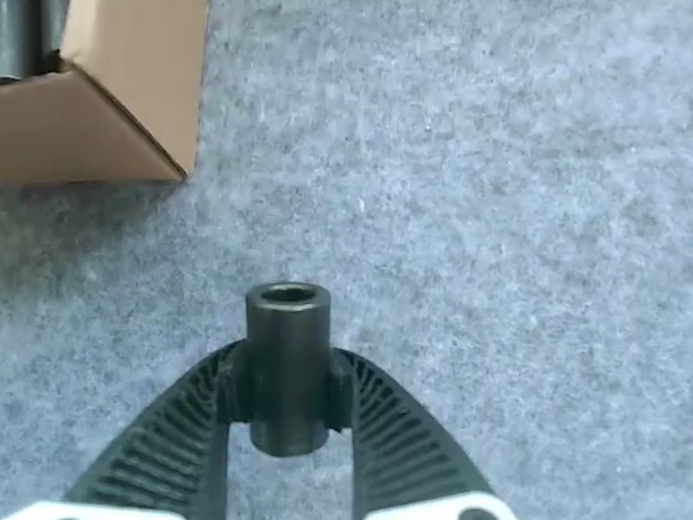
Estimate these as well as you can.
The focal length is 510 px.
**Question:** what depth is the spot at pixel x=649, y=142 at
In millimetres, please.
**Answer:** 164

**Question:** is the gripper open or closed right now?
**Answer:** It's closed on a dark cylindrical part.

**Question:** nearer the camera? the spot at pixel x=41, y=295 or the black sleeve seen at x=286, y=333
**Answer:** black sleeve seen at x=286, y=333

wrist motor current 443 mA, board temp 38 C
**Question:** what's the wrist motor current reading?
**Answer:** 443 mA

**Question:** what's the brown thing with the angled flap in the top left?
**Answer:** It's a cardboard box, only partly in view.

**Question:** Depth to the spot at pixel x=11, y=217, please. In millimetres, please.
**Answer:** 173

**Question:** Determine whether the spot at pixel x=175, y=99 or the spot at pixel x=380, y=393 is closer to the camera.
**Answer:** spot at pixel x=380, y=393

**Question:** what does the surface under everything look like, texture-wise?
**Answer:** mottled grey, felt-like

